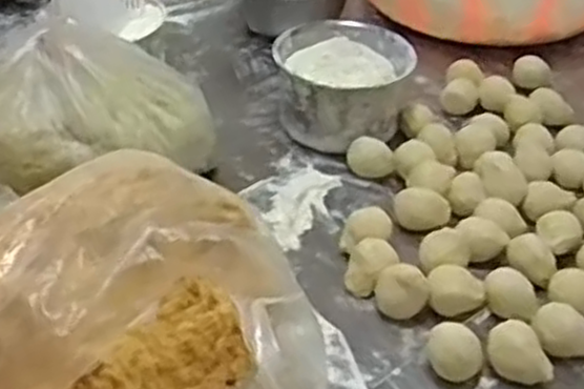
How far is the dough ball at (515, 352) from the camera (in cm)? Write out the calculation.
Endpoints: (486, 356), (547, 357)
Actual size ≈ 4.7 cm
Apparent size = sqrt((547 - 486)^2 + (357 - 356)^2) = 61 px
Focal length ≈ 810 px
Depth = focal length * actual size / apparent size = 810 * 4.7 / 61 = 62.4 cm
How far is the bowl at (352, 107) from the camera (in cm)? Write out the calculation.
Endpoints: (272, 60), (417, 60)
Actual size ≈ 16.0 cm
Apparent size = 417 - 272 = 145 px
Depth = focal length * actual size / apparent size = 810 * 16.0 / 145 = 89.4 cm
